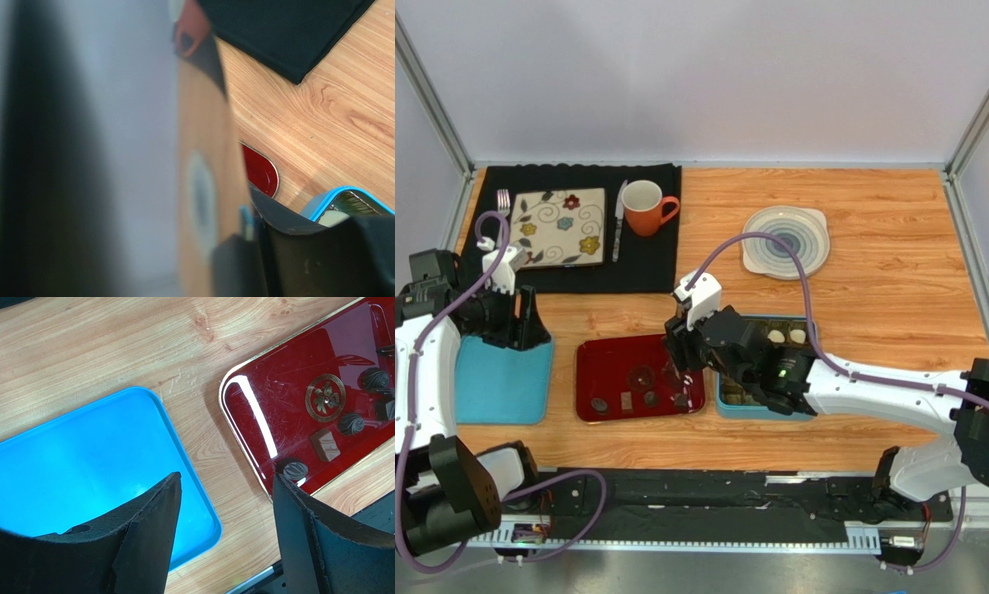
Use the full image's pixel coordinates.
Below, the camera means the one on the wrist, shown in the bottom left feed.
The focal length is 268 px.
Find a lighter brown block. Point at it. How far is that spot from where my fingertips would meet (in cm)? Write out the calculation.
Where the fingertips would meet: at (226, 482), depth ≈ 14.9 cm
Lighter brown block: at (325, 444), depth ≈ 30.5 cm
Forward = object depth − fingertip depth = 30.5 − 14.9 = 15.6 cm
Right of the fingertips ≈ 11.2 cm
Down from the fingertips ≈ -2.2 cm
Distance = √(forward² + right² + down²) = √(15.6² + 11.2² + (-2.2)²) = 19.3 cm
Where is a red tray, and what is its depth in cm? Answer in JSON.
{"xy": [282, 402], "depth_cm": 29.4}
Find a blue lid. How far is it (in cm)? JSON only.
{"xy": [72, 470], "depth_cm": 24.4}
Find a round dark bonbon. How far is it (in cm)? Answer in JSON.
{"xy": [374, 378], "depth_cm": 31.5}
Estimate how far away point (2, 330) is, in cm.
21.1
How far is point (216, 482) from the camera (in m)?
0.291
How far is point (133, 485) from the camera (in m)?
0.262
